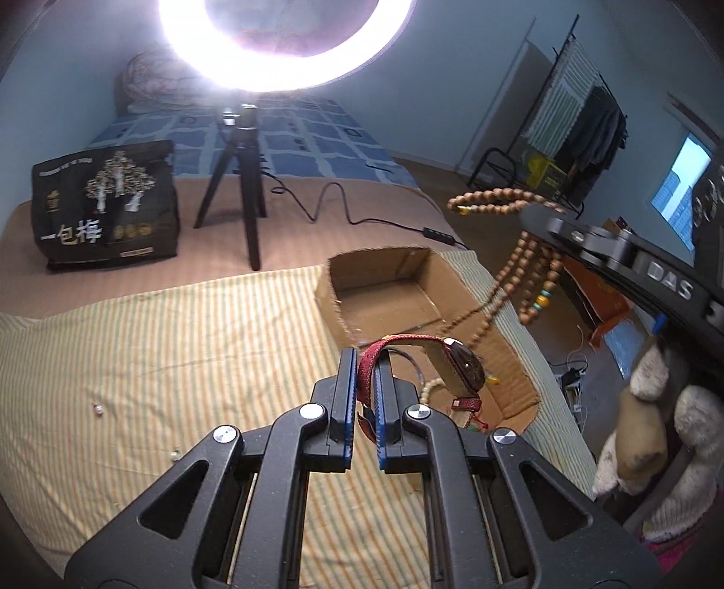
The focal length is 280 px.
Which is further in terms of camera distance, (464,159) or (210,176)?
(464,159)

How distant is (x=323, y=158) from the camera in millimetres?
649

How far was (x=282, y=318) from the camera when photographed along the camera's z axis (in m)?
0.297

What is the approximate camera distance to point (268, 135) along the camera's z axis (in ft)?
2.225

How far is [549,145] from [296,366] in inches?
85.44

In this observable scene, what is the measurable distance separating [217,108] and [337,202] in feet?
2.387

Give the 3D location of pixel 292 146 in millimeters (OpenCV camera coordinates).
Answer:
(-188, -374, 664)

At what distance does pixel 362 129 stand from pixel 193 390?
1051 mm

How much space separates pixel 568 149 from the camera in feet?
5.065

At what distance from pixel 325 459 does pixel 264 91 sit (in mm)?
308

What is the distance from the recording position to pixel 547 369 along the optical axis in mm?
385

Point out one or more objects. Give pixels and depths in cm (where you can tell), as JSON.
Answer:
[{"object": "cardboard box", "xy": [398, 290], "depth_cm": 37.7}, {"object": "red-strapped watch", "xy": [437, 363]}]

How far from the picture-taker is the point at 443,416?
0.075 m

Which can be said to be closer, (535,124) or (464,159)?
(535,124)

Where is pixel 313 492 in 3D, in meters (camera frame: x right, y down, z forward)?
(-0.042, 0.176, 0.187)

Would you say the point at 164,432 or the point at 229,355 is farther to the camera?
the point at 229,355

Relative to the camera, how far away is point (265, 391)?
23.8 cm

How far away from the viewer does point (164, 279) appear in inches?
10.86
